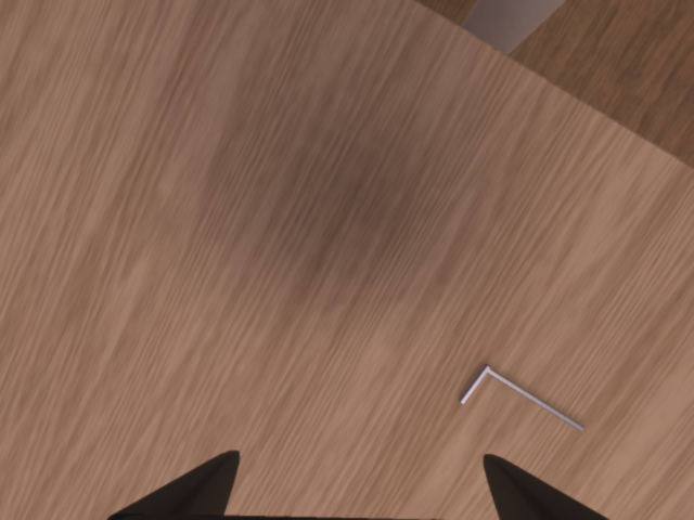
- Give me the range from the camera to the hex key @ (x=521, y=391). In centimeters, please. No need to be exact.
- About 22 centimeters
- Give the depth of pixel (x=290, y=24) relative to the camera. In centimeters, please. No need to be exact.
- About 20 centimeters
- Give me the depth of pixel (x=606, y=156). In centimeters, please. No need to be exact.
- About 21 centimeters
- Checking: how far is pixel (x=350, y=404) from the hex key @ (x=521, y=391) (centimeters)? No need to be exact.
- About 11 centimeters
